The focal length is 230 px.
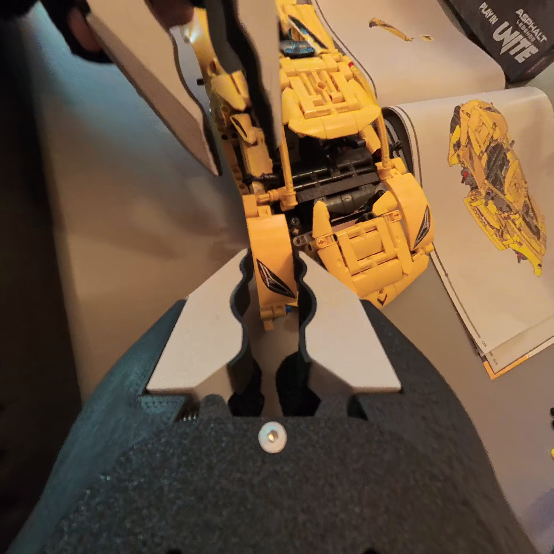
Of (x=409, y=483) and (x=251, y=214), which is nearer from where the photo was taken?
(x=409, y=483)

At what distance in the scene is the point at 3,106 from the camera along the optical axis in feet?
0.52

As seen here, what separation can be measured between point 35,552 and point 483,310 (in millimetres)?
289

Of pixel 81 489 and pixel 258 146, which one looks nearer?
pixel 81 489

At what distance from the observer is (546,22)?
0.26 metres

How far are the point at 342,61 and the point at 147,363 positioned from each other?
0.21 metres

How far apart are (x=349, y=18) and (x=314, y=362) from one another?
1.264ft

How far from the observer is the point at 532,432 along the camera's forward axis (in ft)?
0.64

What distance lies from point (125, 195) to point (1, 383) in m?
0.13

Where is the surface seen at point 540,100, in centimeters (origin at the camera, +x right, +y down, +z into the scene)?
(27.5, -18.4, 24.3)

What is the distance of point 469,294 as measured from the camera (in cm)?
21.5

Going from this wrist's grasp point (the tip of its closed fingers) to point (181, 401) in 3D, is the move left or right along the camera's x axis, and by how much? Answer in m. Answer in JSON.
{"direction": "left", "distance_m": 0.024}

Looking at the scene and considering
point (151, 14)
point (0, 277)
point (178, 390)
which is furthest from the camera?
point (0, 277)

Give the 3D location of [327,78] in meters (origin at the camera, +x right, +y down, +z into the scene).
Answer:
(0.033, -0.130, 0.152)

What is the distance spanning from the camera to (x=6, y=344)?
0.12 metres

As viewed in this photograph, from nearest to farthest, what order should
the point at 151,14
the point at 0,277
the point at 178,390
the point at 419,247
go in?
the point at 178,390, the point at 151,14, the point at 0,277, the point at 419,247

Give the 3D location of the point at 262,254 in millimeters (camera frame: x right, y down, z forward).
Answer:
(-9, -13, 140)

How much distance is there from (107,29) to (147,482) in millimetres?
137

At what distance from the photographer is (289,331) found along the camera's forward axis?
0.579 ft

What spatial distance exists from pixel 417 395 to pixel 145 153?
0.759 feet

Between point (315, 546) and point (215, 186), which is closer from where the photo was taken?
point (315, 546)

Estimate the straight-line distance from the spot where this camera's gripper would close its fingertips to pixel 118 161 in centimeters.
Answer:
14.7

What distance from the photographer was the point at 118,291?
160mm

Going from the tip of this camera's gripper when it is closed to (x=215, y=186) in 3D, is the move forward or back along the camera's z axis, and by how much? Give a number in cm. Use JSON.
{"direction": "forward", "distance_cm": 4.1}

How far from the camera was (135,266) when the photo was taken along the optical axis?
0.544ft

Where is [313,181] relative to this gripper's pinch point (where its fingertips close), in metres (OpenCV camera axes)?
(0.026, -0.051, 0.009)

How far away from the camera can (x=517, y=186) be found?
24.4cm
